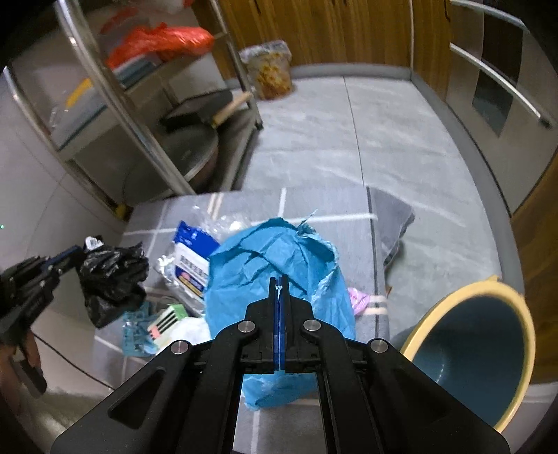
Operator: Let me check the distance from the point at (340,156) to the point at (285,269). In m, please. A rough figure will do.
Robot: 0.62 m
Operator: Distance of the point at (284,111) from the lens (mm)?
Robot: 920 mm
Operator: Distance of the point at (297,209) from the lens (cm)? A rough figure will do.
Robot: 33 cm
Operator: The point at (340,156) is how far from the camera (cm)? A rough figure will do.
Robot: 69 cm
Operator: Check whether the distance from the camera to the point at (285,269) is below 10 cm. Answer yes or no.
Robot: no
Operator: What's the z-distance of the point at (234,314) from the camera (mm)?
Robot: 184 mm
